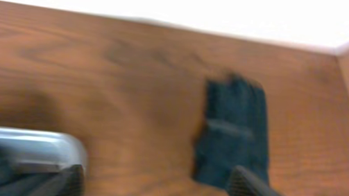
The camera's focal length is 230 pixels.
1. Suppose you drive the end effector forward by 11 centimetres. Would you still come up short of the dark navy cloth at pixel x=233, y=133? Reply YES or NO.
YES
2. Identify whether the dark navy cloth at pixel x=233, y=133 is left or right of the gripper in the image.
right
